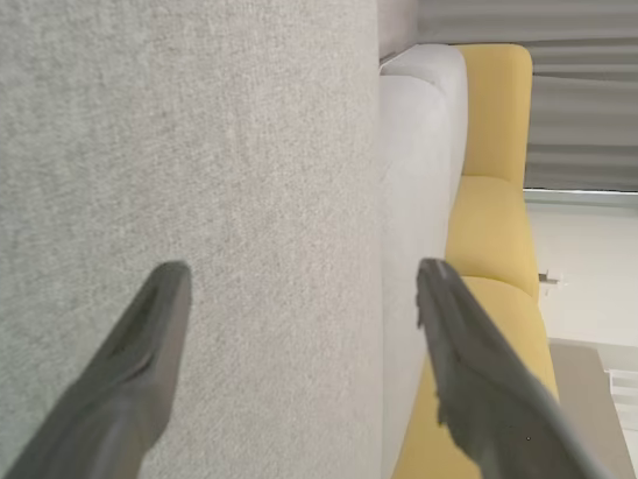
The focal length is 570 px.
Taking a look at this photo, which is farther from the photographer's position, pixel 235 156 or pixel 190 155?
pixel 235 156

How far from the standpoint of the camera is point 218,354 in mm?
188

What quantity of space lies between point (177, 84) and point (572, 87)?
12.378 feet

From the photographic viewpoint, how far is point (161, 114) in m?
0.149

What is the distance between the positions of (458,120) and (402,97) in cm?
68.6

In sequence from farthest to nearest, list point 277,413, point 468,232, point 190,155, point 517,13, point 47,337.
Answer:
point 517,13 → point 468,232 → point 277,413 → point 190,155 → point 47,337

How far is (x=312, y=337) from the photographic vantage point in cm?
26.8

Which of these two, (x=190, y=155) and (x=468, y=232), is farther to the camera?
(x=468, y=232)

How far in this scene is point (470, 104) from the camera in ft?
9.273

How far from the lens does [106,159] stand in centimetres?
13.4

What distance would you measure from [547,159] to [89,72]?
3.876m

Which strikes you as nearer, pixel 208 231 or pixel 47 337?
pixel 47 337

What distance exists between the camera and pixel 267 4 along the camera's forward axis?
19.7cm

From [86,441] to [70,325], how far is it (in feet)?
0.234

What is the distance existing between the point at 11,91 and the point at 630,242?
123.77 inches

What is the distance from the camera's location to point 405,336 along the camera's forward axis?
2.804 feet

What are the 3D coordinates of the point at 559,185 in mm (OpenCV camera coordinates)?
(1546, -346, 3698)

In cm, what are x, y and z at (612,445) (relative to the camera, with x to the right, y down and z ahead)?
(78.3, 55.0, 152.9)

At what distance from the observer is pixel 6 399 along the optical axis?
119mm

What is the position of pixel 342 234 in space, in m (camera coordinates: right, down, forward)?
(0.013, -0.003, 0.303)

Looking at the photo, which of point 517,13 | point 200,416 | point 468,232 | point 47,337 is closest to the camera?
point 47,337

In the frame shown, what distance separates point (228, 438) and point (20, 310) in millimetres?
103

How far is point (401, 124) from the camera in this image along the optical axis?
1.020m
